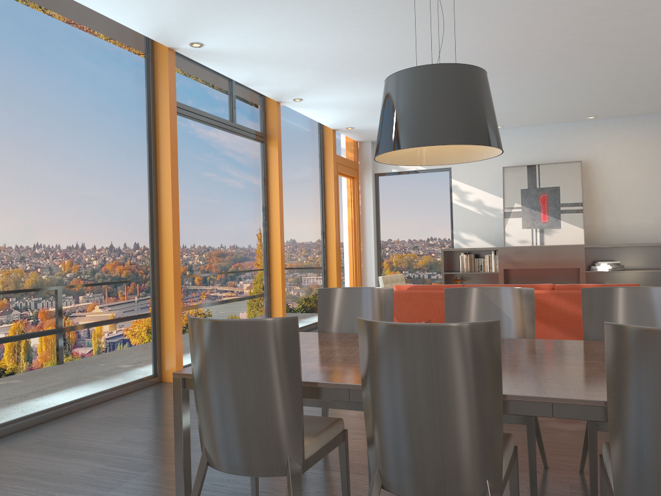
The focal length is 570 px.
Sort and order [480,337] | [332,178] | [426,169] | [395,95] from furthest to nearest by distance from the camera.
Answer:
[426,169]
[332,178]
[395,95]
[480,337]

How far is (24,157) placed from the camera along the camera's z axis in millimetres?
4131

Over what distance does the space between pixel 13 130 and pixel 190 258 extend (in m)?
2.25

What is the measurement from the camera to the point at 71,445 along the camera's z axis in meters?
3.64

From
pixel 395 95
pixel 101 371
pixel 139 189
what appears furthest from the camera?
pixel 139 189

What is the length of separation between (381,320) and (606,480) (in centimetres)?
161

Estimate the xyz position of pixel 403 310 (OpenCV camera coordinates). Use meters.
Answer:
(0.68, 0.63, 5.33)

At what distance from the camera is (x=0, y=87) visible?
3.97 metres

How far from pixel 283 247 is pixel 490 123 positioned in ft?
17.4

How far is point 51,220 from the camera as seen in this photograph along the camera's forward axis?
433 centimetres

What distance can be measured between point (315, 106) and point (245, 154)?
1.33 metres

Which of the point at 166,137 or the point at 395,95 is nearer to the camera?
the point at 395,95

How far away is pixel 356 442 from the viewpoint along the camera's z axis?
11.6 feet

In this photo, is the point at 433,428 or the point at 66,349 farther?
the point at 66,349

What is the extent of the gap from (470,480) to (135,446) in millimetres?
2502

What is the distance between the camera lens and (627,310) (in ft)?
9.64

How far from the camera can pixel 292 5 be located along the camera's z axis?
4.55m

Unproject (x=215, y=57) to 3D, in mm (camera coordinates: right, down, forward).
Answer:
(-1144, -1848, 5714)

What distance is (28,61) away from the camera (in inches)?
165

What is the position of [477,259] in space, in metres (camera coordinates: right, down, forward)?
(2.39, 0.26, 9.27)

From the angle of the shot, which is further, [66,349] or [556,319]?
[556,319]

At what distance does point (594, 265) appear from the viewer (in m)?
8.98

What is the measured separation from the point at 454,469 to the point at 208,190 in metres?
4.97
